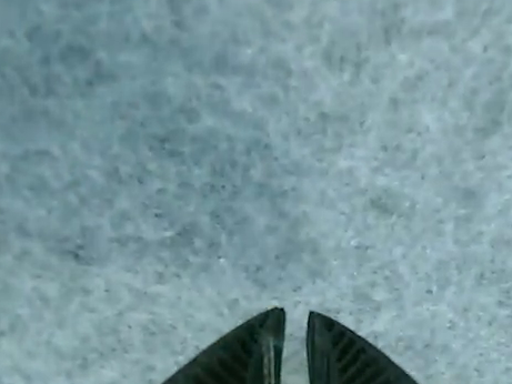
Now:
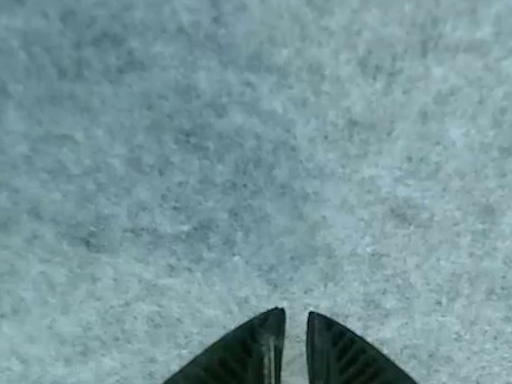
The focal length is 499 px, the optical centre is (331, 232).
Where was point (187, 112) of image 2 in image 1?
[158, 119]
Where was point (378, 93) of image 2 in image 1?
[345, 84]
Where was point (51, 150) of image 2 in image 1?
[31, 167]
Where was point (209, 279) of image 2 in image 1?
[198, 283]
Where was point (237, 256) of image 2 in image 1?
[222, 259]
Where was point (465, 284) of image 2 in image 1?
[454, 271]
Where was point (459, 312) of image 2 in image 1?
[450, 299]
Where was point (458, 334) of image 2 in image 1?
[451, 322]
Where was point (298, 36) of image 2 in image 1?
[260, 33]
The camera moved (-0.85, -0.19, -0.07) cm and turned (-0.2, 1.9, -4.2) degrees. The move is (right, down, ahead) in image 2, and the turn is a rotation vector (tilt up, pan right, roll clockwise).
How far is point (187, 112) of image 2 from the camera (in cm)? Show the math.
Same point in image 1: (158, 119)
Lens distortion: small
Corrected for the turn = (158, 119) rotated by (0.2, -1.9, 4.2) degrees = (148, 103)
Shift in x = 148 − 187 = -39 px
Pixels from centre = 148 − 331 = -183 px
Depth = (focal length × move right − pixels from centre × move ahead) / shift = (499 × (-0.85) − (-183) × (-0.07)) / (-39) = (-424.15 − 12.81) / (-39) = -436.96 / (-39) = 11.2 cm
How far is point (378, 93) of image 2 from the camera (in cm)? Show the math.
Same point in image 1: (345, 84)
Lens distortion: small
Corrected for the turn = (345, 84) rotated by (0.2, -1.9, 4.2) degrees = (339, 83)
Shift in x = 339 − 378 = -39 px
Pixels from centre = 339 − 331 = 8 px
Depth = (focal length × move right − pixels from centre × move ahead) / shift = (499 × (-0.85) − 8 × (-0.07)) / (-39) = (-424.15 − (-0.56)) / (-39) = -423.59 / (-39) = 10.9 cm
